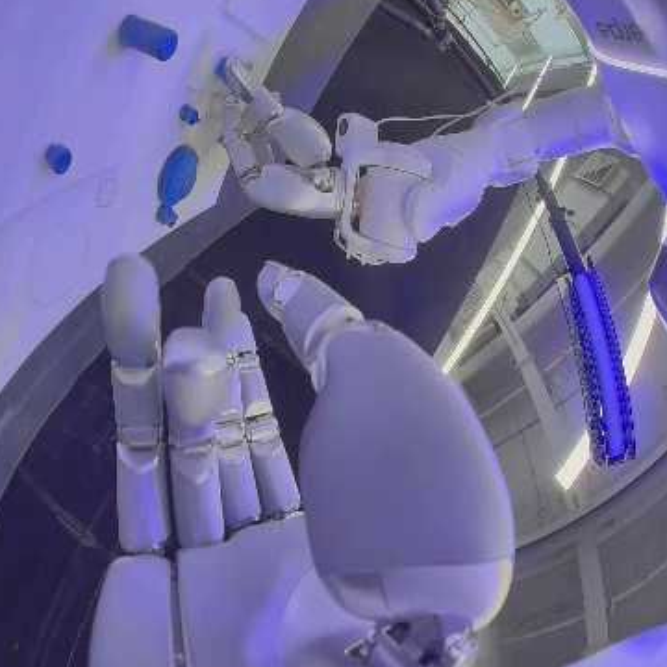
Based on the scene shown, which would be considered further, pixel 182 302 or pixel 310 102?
pixel 182 302

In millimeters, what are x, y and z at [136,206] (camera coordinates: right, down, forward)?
(-196, -111, 194)

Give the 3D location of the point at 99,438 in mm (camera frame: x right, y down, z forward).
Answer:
(-656, 219, 473)

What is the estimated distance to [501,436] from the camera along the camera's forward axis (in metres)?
2.38

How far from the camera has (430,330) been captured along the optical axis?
51.55 inches

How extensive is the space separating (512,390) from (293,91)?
2.90 m

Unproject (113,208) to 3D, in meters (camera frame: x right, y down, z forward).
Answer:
(-0.194, -0.099, 0.162)

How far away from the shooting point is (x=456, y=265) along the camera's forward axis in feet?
4.09

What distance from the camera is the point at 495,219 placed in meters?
1.24

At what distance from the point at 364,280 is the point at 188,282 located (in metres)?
0.77

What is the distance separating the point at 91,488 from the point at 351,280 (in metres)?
1.17

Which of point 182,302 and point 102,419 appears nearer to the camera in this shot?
point 102,419

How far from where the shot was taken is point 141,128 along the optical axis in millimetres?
145

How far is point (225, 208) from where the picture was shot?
1.536ft

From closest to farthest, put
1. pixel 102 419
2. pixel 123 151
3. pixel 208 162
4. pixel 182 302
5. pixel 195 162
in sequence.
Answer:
pixel 123 151, pixel 195 162, pixel 208 162, pixel 102 419, pixel 182 302

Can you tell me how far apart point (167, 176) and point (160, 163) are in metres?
0.01

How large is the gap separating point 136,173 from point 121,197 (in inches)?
0.89

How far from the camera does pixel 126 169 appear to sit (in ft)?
0.51

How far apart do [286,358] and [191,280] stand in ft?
1.51

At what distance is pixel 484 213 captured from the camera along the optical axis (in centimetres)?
121.3

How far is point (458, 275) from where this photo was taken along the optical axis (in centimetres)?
126.3

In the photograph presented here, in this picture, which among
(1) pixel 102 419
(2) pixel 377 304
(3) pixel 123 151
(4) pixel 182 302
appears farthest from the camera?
(2) pixel 377 304
